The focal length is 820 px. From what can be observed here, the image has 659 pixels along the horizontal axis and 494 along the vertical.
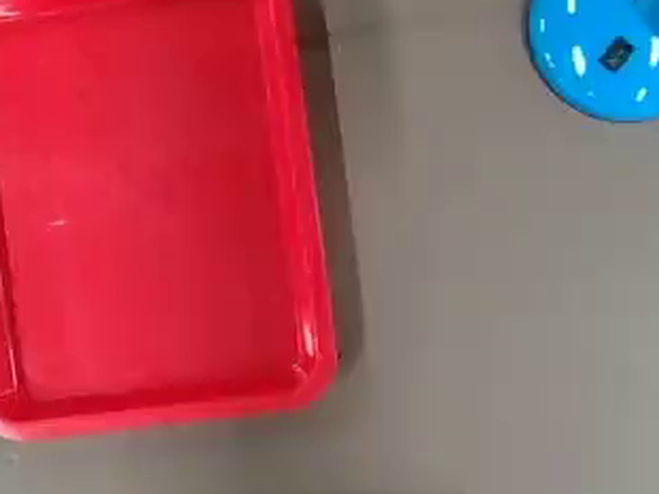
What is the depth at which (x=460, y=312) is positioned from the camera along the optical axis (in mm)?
601

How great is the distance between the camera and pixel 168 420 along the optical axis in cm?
56.2

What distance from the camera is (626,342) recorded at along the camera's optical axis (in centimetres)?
60.3

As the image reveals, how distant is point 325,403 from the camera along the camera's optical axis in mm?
597

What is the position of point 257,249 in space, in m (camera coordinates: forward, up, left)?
(0.596, -0.002, 0.053)

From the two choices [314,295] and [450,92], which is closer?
[314,295]

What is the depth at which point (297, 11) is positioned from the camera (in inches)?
23.82

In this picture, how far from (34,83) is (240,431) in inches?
11.78

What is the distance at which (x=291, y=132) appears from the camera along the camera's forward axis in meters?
0.572

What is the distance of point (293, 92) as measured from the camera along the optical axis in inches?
22.52

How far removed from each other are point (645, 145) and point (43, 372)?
464 millimetres

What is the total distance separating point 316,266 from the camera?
0.570m

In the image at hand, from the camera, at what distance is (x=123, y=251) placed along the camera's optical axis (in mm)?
594

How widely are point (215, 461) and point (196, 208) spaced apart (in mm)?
186

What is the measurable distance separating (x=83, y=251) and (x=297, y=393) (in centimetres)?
18.9

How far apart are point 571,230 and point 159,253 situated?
295 mm

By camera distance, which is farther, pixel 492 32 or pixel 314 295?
pixel 492 32

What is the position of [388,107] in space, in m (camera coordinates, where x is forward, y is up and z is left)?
(0.604, 0.100, -0.041)

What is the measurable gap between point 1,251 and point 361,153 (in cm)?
27.5

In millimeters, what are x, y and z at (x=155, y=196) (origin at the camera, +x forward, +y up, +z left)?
(596, 37, 128)
